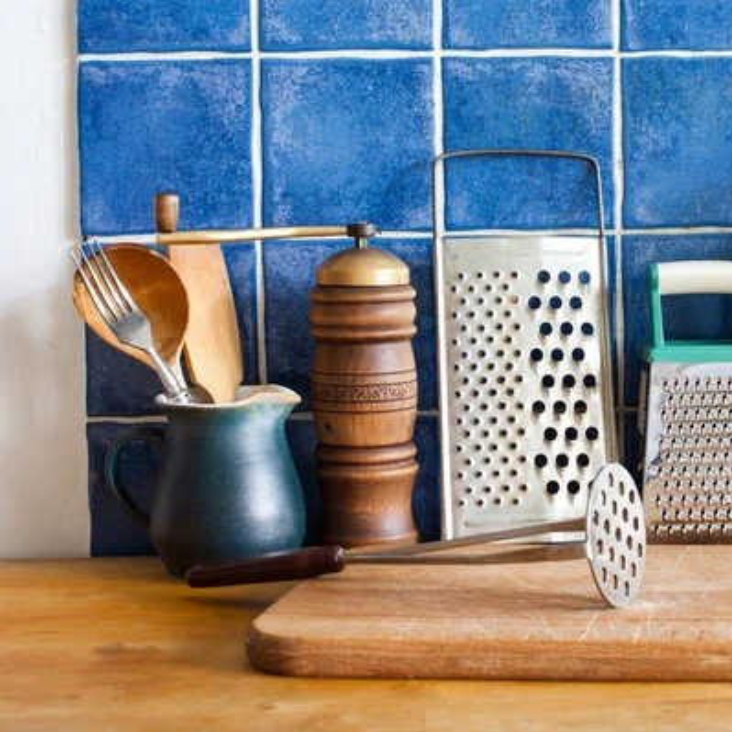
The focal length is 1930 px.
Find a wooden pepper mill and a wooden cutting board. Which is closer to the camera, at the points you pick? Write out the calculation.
Wooden pepper mill: pixel (366, 397), depth ≈ 103.4 cm
Wooden cutting board: pixel (604, 639), depth ≈ 88.1 cm
Depths: 88.1 < 103.4
Closer: wooden cutting board
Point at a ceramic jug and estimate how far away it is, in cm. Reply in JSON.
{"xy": [219, 479], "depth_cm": 100.7}
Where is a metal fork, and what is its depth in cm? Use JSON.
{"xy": [122, 310], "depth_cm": 103.9}
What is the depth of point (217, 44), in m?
1.08
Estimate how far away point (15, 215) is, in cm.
108.4
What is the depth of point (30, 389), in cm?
108.9
